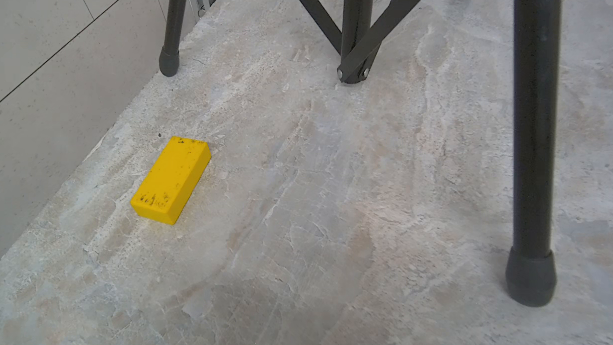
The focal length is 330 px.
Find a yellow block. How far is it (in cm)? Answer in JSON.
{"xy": [172, 183], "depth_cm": 22.5}
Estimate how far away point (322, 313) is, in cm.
17.2
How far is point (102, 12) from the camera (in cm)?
32.6
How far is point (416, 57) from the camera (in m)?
0.284
